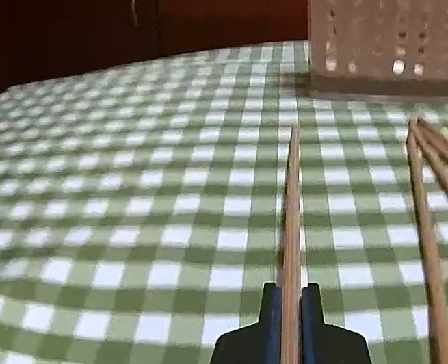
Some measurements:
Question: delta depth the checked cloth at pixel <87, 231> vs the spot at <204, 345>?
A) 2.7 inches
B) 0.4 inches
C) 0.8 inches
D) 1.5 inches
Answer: A

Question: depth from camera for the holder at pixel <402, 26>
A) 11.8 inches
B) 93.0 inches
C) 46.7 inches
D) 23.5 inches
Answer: A

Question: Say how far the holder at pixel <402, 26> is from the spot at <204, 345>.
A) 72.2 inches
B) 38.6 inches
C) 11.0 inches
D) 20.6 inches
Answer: C

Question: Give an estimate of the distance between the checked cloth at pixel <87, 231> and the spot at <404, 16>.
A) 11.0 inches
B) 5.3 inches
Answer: A

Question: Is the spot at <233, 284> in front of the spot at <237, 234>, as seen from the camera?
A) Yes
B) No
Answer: A

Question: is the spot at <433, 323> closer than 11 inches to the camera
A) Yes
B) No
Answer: A

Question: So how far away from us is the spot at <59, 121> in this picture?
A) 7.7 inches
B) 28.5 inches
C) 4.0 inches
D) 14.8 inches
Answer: D

